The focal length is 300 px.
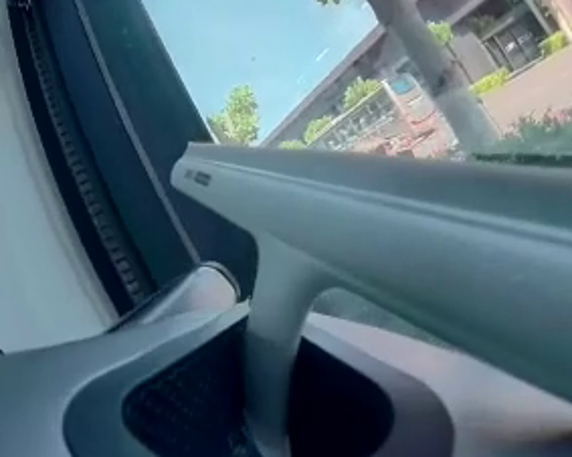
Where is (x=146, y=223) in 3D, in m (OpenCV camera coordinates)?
(-0.175, -0.002, 0.366)

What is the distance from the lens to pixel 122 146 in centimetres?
35.9

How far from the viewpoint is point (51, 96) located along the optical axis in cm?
32.8

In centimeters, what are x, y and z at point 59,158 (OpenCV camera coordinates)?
(-30.6, -8.2, 34.5)

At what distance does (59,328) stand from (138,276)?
0.151m

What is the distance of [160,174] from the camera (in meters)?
0.389

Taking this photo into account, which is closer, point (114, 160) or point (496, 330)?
point (496, 330)

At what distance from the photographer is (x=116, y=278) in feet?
1.187

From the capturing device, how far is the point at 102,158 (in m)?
0.349

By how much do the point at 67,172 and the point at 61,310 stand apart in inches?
7.45

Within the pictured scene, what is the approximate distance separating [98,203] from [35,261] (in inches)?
5.37

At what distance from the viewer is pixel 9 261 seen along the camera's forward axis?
1.107 feet

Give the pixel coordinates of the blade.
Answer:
(546, 253)

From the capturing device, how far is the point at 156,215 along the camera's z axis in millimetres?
372

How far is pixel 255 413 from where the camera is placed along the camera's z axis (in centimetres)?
10.6

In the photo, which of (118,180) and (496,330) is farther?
(118,180)

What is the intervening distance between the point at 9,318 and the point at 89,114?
30.4cm
